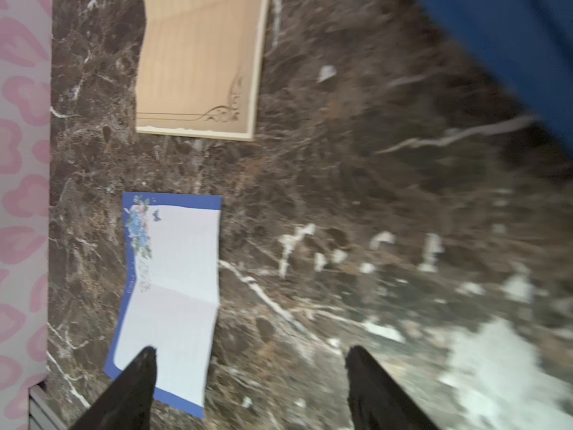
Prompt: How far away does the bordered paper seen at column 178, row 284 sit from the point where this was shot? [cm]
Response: Roughly 23.5cm.

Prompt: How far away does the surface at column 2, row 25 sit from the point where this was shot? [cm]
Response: Roughly 28.6cm.

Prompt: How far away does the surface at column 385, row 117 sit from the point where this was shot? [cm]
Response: Roughly 16.2cm.

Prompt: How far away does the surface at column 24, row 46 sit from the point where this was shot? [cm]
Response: Roughly 30.8cm.

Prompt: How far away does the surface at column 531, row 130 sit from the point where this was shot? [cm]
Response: Roughly 13.9cm.

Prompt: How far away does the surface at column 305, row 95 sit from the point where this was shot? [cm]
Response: Roughly 18.0cm.

